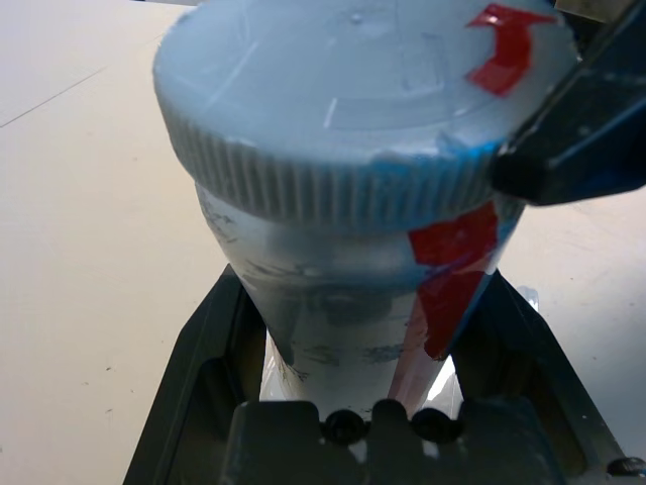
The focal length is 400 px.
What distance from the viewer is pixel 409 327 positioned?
0.08 m

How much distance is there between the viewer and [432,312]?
0.07 meters

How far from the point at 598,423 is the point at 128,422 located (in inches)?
6.90

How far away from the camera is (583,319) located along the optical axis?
0.725ft

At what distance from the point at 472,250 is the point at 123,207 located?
264 mm

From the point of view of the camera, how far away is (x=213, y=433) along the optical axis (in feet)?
0.26

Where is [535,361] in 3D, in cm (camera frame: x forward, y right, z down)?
(7.3, 3.9, 2.1)

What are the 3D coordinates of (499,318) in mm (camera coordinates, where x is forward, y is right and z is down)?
(82, 37, 15)

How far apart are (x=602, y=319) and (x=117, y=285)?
27.3 centimetres

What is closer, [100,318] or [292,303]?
[292,303]

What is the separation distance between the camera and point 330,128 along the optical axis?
49 millimetres

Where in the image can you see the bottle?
(353,314)

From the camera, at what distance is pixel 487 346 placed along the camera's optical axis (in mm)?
81

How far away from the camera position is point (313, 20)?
59 mm

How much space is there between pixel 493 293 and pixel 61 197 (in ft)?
0.95

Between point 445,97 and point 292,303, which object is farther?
point 292,303

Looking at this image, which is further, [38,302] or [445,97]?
[38,302]

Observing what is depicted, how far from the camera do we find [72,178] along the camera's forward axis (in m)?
0.29
